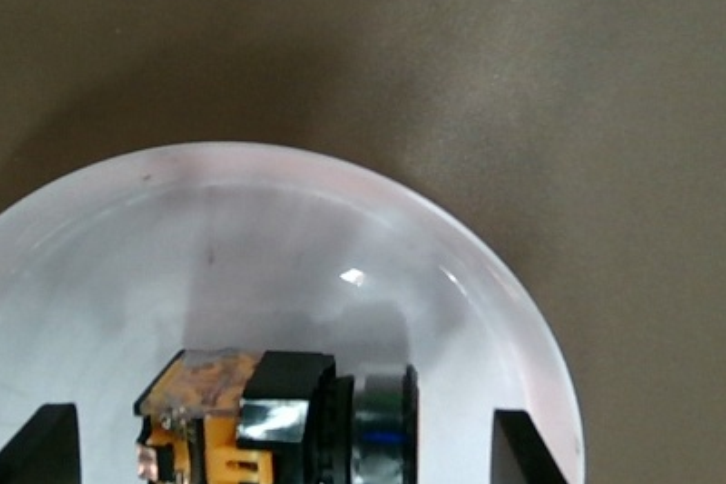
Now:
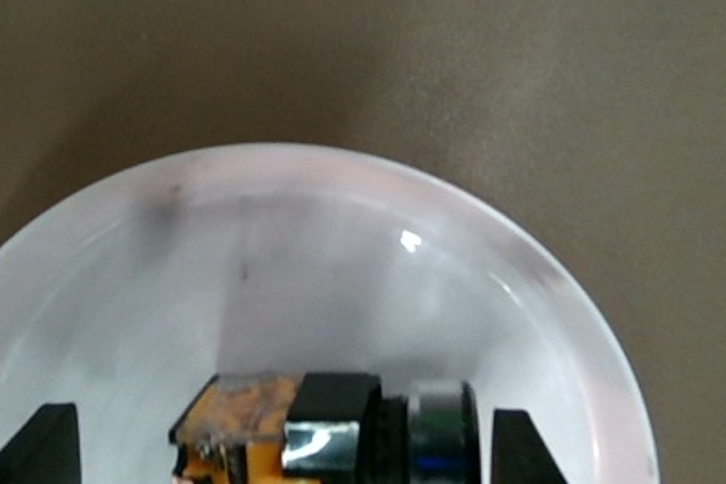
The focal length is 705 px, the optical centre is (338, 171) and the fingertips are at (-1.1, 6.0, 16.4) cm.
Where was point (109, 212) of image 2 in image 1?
[84, 199]
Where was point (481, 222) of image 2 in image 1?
[432, 220]
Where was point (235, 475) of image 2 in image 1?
[193, 445]
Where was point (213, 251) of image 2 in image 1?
[181, 235]
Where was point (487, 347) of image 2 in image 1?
[434, 333]
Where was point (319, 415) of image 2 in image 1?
[273, 393]
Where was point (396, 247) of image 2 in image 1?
[353, 239]
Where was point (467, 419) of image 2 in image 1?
[406, 399]
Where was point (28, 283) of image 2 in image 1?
[6, 263]
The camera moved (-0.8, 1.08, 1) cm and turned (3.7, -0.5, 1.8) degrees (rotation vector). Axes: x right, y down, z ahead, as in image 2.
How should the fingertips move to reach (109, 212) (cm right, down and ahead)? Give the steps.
In image 1: (84, 199)
Lens distortion: small
Corrected for the turn = (84, 199) rotated by (-3.7, 0.5, -1.8) degrees = (91, 253)
Parallax in y = 253 - 212 = 41 px
Pixels from centre = 253 - 171 = 82 px
Depth = (focal length * move down - pixels from centre * move ahead) / parallax = (705 * 1.08 - 82 * 1) / 41 = (761.4 - 82) / 41 = 679.4 / 41 = 16.6 cm
Right of the camera = (x - centre x) * depth / focal length = (109 - 338) * 16.6 / 705 = -5.4 cm
Down from the camera = (y - centre y) * depth / focal length = (212 - 171) * 16.6 / 705 = 1.0 cm
From the fingertips = (right, down, depth) - fingertips = (-5.4, 1.0, 16.6) - (-1.1, 6.0, 16.4) = (-4.3, -5.0, 0.2) cm
Between the fingers? no
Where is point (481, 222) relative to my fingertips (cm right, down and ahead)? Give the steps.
In image 1: (432, 220)
Lens distortion: small
Corrected for the turn = (432, 220) rotated by (-3.7, 0.5, -1.8) degrees = (441, 263)
Parallax in y = 263 - 222 = 41 px
Pixels from centre = 263 - 171 = 92 px
Depth = (focal length * move down - pixels from centre * move ahead) / parallax = (705 * 1.08 - 92 * 1) / 41 = (761.4 - 92) / 41 = 669.4 / 41 = 16.3 cm
Right of the camera = (x - centre x) * depth / focal length = (481 - 338) * 16.3 / 705 = 3.3 cm
Down from the camera = (y - centre y) * depth / focal length = (222 - 171) * 16.3 / 705 = 1.2 cm
From the fingertips = (right, down, depth) - fingertips = (3.3, 1.2, 16.3) - (-1.1, 6.0, 16.4) = (4.4, -4.8, -0.1) cm
Between the fingers? no
